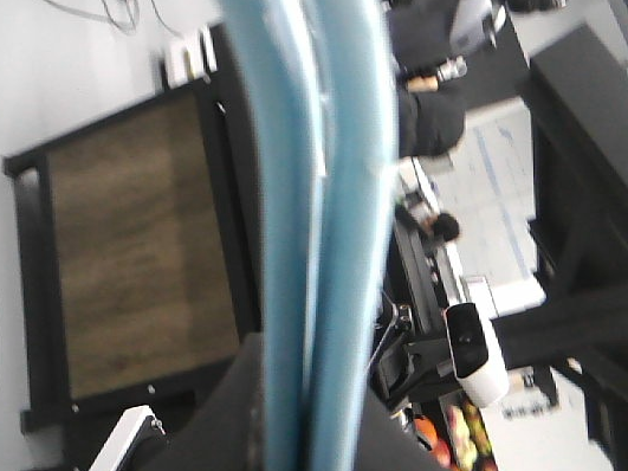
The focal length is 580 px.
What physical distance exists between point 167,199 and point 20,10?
0.698m

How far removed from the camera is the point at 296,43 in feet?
0.190

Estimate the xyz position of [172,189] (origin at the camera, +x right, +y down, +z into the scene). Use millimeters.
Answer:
(-333, -106, 1363)

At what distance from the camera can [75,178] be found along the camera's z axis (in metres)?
1.472

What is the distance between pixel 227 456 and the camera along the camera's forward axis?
7.2cm

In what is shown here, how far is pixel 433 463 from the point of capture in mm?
71

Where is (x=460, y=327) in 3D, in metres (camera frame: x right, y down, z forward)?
(0.102, 0.064, 0.412)

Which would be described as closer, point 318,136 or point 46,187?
point 318,136

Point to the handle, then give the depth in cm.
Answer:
[318, 204], 6.5 cm

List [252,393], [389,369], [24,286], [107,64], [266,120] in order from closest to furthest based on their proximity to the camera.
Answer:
1. [266,120]
2. [252,393]
3. [389,369]
4. [24,286]
5. [107,64]

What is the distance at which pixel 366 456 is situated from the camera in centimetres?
7.2

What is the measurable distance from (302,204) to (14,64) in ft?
5.558

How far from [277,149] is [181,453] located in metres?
0.040

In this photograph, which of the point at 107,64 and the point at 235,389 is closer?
the point at 235,389

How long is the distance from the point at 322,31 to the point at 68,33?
191.8 centimetres

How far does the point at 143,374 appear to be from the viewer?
1.300m

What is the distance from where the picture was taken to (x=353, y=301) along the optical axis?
0.216 ft

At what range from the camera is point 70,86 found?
5.588ft
